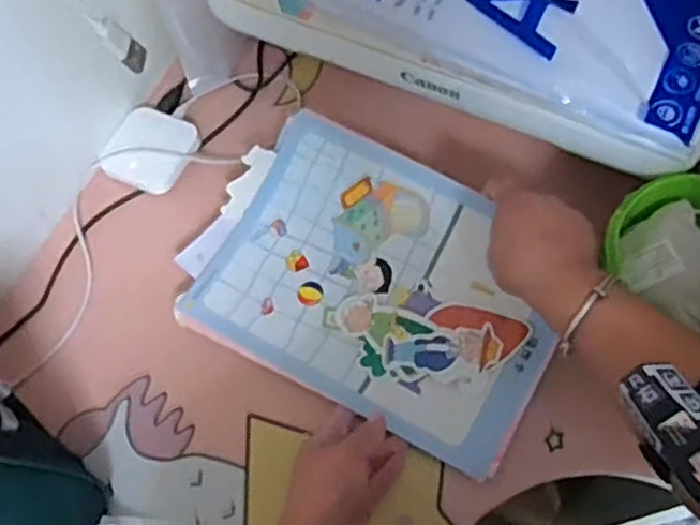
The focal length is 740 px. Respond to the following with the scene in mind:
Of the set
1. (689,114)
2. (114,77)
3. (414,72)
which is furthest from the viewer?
(114,77)

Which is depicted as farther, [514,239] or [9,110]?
[9,110]

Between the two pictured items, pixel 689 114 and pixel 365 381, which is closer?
pixel 689 114

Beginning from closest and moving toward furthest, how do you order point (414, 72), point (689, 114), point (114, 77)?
point (689, 114), point (414, 72), point (114, 77)

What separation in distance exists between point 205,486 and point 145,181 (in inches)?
11.22

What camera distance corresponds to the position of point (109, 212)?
2.239ft

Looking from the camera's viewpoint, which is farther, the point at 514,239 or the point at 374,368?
the point at 374,368

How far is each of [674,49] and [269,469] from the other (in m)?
0.439

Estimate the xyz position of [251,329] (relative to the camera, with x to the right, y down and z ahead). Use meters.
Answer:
(-0.081, 0.056, 0.613)

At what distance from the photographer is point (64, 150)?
672mm

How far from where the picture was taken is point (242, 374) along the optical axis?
0.623 meters

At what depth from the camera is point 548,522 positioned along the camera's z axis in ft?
3.191

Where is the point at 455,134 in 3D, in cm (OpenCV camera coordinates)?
(10.2, -12.2, 71.1)

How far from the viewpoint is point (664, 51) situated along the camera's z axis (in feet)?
1.726

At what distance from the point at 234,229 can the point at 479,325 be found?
228 millimetres

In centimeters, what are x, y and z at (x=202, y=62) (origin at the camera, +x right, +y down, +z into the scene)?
(-13.4, -18.2, 69.3)

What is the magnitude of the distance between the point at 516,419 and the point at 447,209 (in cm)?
18.0

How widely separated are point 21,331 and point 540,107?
47.1 cm

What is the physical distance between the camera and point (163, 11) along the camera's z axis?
65.4 cm

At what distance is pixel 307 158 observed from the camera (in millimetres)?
654

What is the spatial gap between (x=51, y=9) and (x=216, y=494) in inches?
16.07

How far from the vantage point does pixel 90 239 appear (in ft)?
2.209

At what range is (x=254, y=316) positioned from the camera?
0.619 meters
